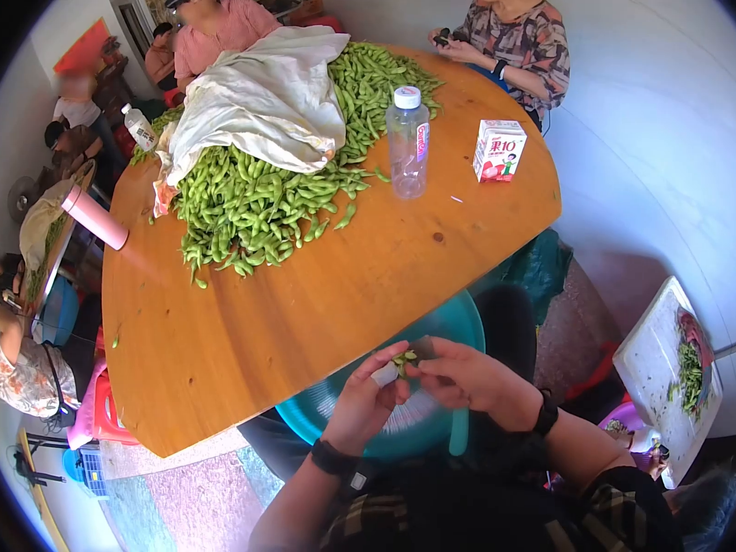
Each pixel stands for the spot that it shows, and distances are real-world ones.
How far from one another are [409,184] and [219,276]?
1.162 feet

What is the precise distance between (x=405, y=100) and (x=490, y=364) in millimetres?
325

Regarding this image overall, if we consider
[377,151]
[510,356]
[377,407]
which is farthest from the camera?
[377,151]

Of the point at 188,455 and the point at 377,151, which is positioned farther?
the point at 188,455

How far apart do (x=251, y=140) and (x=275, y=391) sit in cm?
38.3

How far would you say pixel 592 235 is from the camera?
3.491 ft

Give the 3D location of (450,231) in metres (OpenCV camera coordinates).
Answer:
(0.123, -0.067, 0.409)

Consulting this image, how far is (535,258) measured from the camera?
1.04m

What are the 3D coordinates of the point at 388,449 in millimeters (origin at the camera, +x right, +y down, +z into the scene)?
(32, 307, 431)

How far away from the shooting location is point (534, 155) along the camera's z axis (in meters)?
0.46

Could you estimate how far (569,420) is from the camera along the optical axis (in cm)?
24.1

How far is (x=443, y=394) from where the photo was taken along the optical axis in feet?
1.02

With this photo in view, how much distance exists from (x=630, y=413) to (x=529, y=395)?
84.5 cm

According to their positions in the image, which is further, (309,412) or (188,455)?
(188,455)

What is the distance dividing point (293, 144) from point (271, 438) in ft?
1.71

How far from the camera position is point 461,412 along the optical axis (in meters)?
0.31

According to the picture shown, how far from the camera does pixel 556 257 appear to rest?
107.8cm

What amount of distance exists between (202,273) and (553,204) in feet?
2.05

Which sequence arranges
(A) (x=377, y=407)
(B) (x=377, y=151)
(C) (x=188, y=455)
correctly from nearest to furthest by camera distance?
1. (A) (x=377, y=407)
2. (B) (x=377, y=151)
3. (C) (x=188, y=455)

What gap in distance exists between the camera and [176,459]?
91.2 centimetres

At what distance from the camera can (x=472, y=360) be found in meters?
0.30

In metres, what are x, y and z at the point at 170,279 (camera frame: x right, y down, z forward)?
(-0.379, 0.006, 0.445)
